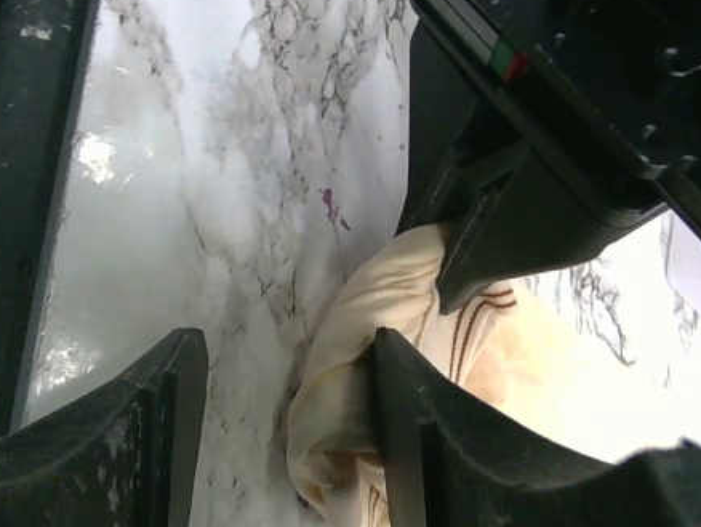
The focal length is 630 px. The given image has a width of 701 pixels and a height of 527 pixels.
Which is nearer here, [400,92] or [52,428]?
[52,428]

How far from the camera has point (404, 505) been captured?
3.92 inches

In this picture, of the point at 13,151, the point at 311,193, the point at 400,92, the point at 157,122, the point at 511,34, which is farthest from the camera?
the point at 400,92

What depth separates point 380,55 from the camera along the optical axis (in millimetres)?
217

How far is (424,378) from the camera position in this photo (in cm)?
10.7

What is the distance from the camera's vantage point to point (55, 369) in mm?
134

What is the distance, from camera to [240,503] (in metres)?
0.152

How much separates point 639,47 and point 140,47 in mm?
122

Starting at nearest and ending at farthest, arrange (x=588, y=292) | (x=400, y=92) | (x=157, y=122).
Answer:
(x=157, y=122) < (x=400, y=92) < (x=588, y=292)

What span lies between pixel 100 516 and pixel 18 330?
0.073m

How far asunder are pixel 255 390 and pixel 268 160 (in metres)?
0.065

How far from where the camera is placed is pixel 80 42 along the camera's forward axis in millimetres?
154

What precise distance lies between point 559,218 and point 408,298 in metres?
0.053

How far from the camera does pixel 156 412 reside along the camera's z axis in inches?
3.92

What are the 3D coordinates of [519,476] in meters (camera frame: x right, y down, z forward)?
(0.017, 0.022, 0.065)

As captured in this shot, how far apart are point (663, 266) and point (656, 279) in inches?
0.42

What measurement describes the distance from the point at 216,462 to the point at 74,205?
7.0 cm

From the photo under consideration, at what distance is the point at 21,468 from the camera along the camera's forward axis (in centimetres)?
6.8

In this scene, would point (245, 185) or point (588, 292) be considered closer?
point (245, 185)

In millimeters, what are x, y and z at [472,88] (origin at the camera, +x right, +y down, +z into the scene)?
(23, -33, 118)

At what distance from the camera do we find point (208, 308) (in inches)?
6.25

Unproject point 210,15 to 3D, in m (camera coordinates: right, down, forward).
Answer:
(-0.041, -0.072, 0.179)

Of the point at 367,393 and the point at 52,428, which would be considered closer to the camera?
the point at 52,428
